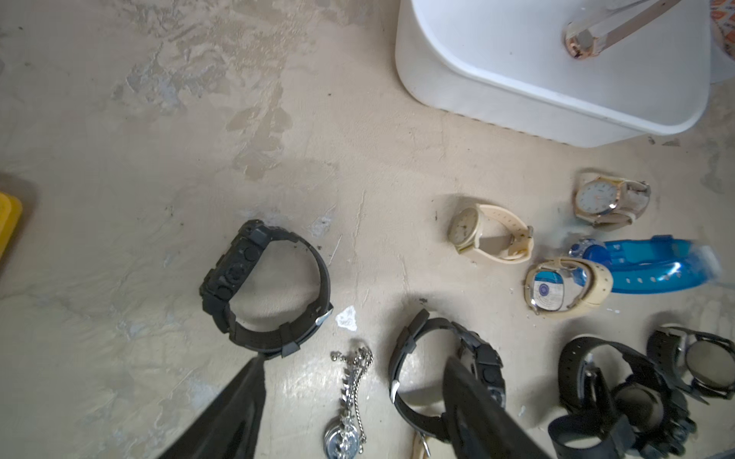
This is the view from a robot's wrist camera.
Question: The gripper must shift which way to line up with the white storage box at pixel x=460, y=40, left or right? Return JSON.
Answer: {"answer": "right"}

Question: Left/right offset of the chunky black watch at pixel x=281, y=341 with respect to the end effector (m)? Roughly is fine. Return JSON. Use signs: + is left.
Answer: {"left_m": 0.05}

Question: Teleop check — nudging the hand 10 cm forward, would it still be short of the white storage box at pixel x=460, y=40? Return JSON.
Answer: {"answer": true}

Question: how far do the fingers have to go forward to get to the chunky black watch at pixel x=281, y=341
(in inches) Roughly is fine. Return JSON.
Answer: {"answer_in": 2}

